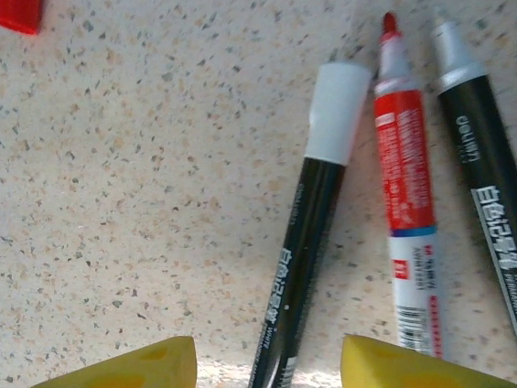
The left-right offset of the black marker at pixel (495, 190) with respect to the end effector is 3 inches right.
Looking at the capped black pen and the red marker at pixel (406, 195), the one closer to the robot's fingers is the capped black pen.
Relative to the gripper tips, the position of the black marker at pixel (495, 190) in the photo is higher.
